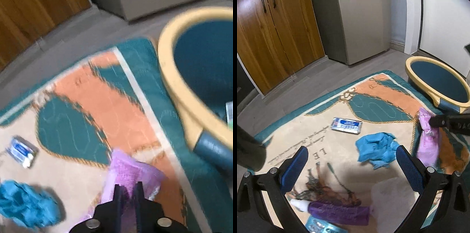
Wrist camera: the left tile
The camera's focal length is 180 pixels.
Straight-line distance, the small blue-and-white packet at (x=22, y=153) to the rug at (x=83, y=117)? Use inches. Return JSON.
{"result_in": 3.7}
Depth reading at the small blue-and-white packet at (x=22, y=153)? Use inches. Return JSON.
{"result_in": 7.9}
What is the direct line distance between pixel (x=42, y=23) and pixel (x=232, y=166)? Use inches. Return JSON.
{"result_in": 35.1}
Tell me the distance from the camera to the pink wrapper at (x=129, y=169). Use inches. Return JSON.
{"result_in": 5.1}
Work out how far pixel (x=129, y=7) is from the camera's viewpoint. Use inches. Return JSON.
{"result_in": 24.3}
